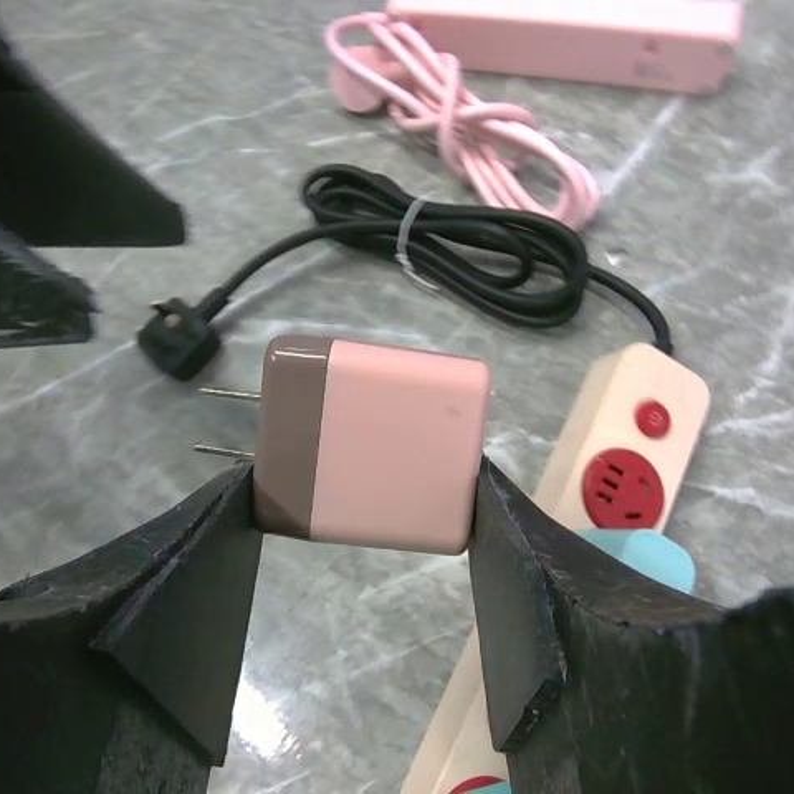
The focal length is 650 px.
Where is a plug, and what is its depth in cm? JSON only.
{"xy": [177, 339], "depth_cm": 33.4}
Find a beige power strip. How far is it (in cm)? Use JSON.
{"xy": [622, 455], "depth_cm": 26.5}
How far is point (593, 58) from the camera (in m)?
0.377
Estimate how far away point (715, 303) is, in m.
0.329
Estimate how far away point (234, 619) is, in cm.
11.7
